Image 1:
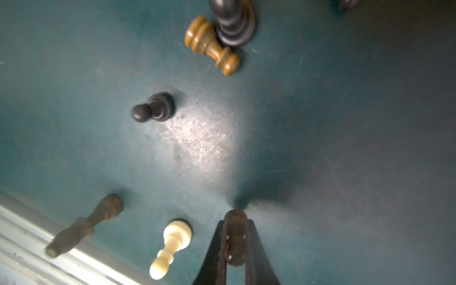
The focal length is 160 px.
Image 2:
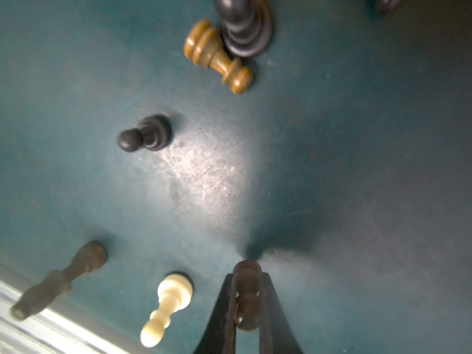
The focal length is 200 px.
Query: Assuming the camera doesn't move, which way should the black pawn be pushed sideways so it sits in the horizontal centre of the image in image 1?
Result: right
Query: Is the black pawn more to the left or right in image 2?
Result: left
